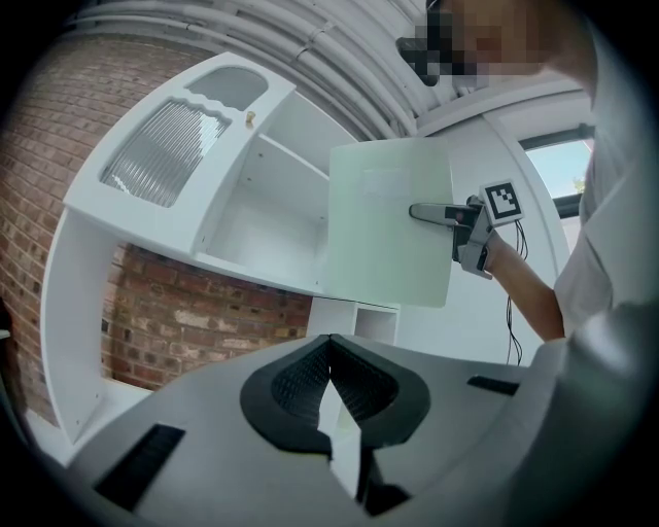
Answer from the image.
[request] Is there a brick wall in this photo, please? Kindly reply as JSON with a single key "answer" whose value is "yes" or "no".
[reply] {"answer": "yes"}
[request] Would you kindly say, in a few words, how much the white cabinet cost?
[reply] Sorry, the photo can't tell.
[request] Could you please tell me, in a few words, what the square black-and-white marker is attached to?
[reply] The gripper in the person's hand
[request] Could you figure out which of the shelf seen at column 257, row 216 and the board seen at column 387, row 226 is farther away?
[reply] the shelf
